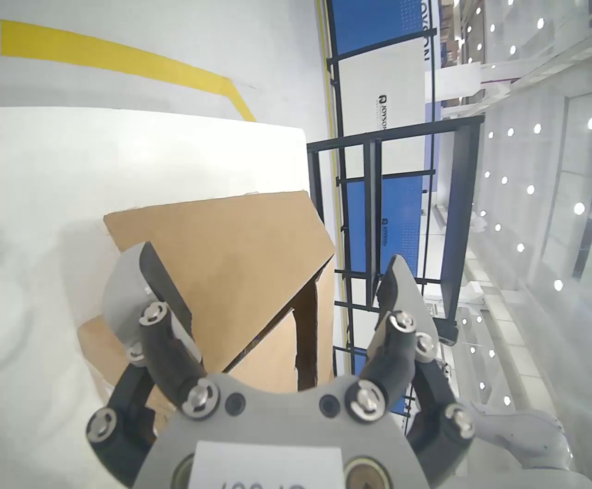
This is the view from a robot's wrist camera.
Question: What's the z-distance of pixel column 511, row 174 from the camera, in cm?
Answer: Roughly 443.8 cm.

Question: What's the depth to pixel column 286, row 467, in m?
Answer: Roughly 0.047 m.

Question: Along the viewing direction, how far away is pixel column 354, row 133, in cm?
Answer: Roughly 271.5 cm.

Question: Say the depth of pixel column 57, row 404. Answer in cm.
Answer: Roughly 17.8 cm.

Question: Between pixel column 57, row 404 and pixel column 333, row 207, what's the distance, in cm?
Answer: Roughly 298.1 cm.

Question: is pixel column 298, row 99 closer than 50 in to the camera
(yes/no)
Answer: No.

